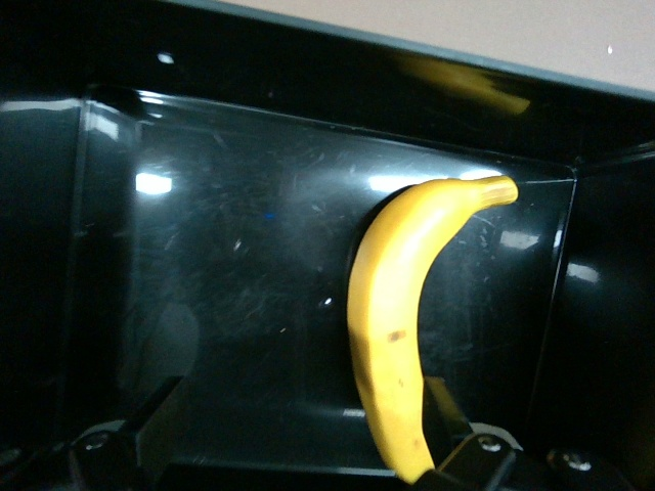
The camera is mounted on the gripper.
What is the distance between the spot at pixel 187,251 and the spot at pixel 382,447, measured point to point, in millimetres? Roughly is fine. 157 millimeters.
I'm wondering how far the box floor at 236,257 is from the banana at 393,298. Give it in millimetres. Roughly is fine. 95 millimeters.
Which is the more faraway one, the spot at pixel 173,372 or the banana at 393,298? The spot at pixel 173,372.
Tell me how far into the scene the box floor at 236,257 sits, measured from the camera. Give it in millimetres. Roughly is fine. 234 millimeters.
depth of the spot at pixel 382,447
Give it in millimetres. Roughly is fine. 219 millimeters.
